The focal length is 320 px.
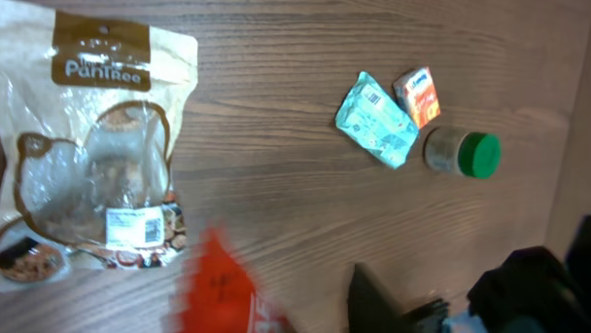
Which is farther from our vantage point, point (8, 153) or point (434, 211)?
point (434, 211)

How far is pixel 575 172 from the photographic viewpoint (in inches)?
28.98

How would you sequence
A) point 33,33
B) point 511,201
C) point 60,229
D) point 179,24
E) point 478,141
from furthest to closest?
point 511,201, point 478,141, point 179,24, point 60,229, point 33,33

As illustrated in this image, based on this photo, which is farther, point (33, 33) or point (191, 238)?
point (191, 238)

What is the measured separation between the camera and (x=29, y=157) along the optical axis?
247mm

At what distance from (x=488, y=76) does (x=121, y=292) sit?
63.0 centimetres

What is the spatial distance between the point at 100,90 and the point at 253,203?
0.19m

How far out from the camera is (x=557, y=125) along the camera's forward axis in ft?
2.34

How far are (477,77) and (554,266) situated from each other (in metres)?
0.49

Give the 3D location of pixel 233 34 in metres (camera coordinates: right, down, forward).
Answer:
(-0.063, -0.134, 0.320)

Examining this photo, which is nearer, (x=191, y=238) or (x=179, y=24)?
(x=179, y=24)

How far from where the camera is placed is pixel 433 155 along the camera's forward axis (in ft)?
1.60

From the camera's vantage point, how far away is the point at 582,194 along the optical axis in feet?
2.39

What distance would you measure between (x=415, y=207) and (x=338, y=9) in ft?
1.07

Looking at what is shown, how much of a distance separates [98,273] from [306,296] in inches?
10.30

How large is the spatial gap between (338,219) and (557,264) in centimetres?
31.8

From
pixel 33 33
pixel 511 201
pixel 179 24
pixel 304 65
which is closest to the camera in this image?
pixel 33 33

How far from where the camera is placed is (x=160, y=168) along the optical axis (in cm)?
29.4

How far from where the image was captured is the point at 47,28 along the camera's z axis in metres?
0.24

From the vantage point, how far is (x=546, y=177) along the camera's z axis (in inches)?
29.13

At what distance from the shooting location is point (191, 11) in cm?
29.7

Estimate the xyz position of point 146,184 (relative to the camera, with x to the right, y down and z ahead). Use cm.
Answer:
(-13.5, 1.6, 28.5)

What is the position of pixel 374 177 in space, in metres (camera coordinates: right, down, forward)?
(0.115, 0.016, 0.460)
